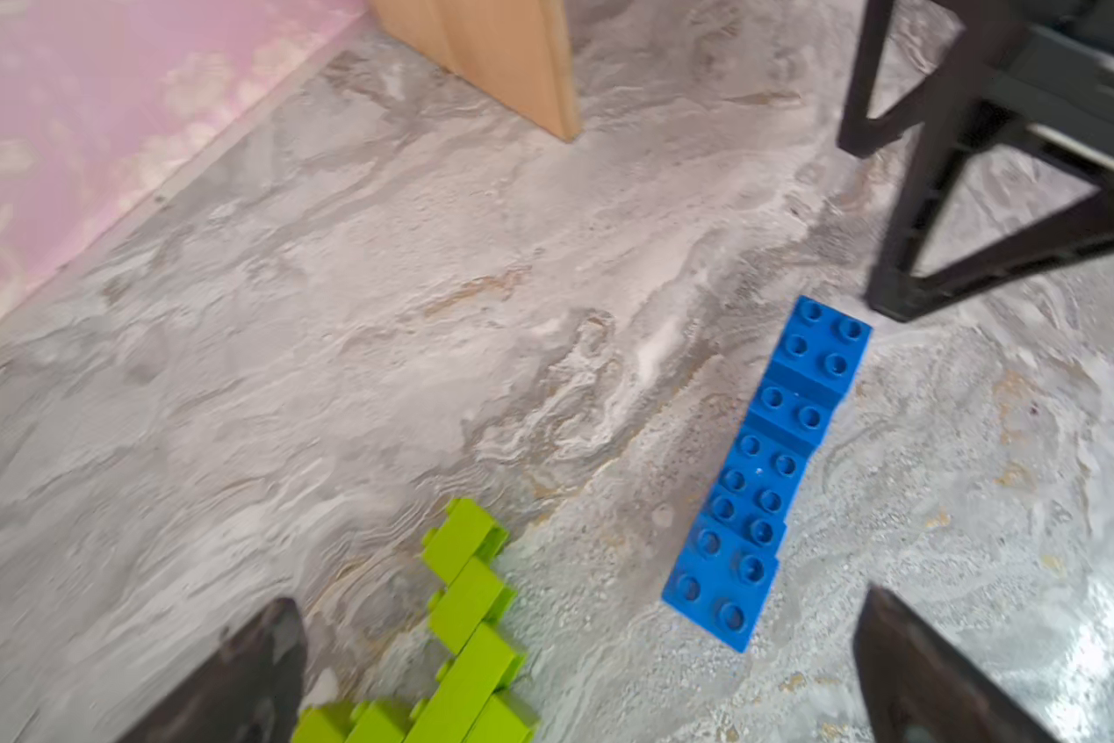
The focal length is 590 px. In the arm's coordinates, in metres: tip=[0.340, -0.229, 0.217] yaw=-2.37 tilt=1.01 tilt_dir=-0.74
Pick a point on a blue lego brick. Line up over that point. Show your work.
Blue lego brick: pixel (725, 574)
Spot straight below the gripper: (622, 647)
Offset right in the picture ~ 0.039 m
Offset up in the picture ~ 0.019 m
Picture right, in the arm's axes = (cos(yaw), sin(yaw)) = (cos(-2.37), sin(-2.37)) = (-0.717, -0.697)
Picture up, in the arm's axes = (-sin(yaw), cos(yaw)) = (0.697, -0.717)
Move = offset right * picture right + offset up * picture up = 0.039 * (-0.717, -0.697) + 0.019 * (0.697, -0.717) = (-0.015, -0.041) m
New position = tip + move = (0.340, -0.229) + (-0.015, -0.041) = (0.325, -0.270) m
Length of the move = sqrt((-0.015)**2 + (-0.041)**2) = 0.044 m
Lined up to begin with (within 0.02 m)? 0.044 >= 0.02, so no
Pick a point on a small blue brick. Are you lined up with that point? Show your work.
Small blue brick: pixel (749, 508)
Spot straight below the gripper: (622, 647)
Offset right in the picture ~ 0.053 m
Offset up in the picture ~ 0.043 m
Picture right, in the arm's axes = (cos(yaw), sin(yaw)) = (cos(-2.37), sin(-2.37)) = (-0.717, -0.697)
Picture up, in the arm's axes = (-sin(yaw), cos(yaw)) = (0.697, -0.717)
Move = offset right * picture right + offset up * picture up = 0.053 * (-0.717, -0.697) + 0.043 * (0.697, -0.717) = (-0.008, -0.068) m
New position = tip + move = (0.340, -0.229) + (-0.008, -0.068) = (0.332, -0.297) m
Length of the move = sqrt((-0.008)**2 + (-0.068)**2) = 0.068 m
Lined up (within 0.02 m)? 0.068 >= 0.02, so no
